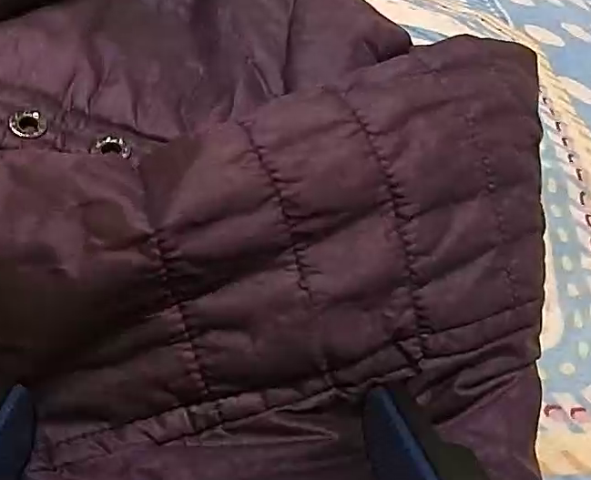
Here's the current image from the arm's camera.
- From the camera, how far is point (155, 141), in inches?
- Looks like 6.3 in.
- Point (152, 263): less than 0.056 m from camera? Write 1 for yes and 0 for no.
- 0
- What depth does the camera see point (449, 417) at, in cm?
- 12.2 cm, roughly.
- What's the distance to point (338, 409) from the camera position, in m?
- Maybe 0.117 m.
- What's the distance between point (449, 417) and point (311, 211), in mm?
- Close to 57 mm.
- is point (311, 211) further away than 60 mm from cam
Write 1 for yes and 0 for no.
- 1
